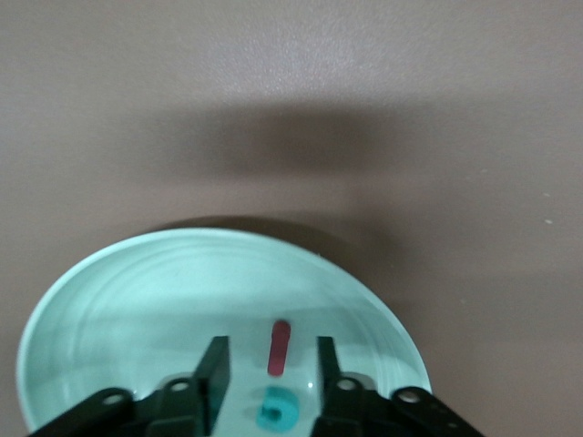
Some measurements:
<question>to point at the plate at (130, 319) how must the gripper move in left right and up down
(A) left by 7 cm, then up by 1 cm
(B) right by 7 cm, then up by 1 cm</question>
<answer>A</answer>
<question>What is the depth gap between the gripper fingertips and the plate at (130, 319), along the approach direction only?</question>
<answer>1 cm</answer>
